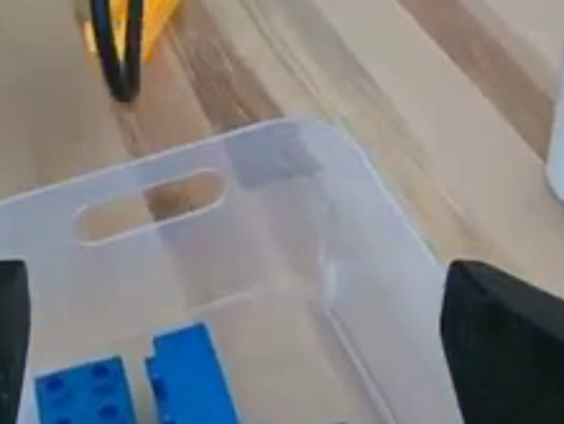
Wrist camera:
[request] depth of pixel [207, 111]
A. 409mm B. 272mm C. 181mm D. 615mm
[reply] A.
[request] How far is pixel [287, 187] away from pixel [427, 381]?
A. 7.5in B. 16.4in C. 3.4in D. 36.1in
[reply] C.
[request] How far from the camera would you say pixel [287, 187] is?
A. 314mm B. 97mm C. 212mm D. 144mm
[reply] A.
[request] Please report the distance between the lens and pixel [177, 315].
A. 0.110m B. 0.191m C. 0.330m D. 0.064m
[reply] C.
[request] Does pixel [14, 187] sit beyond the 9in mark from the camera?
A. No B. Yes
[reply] B.
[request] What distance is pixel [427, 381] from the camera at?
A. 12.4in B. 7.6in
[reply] A.
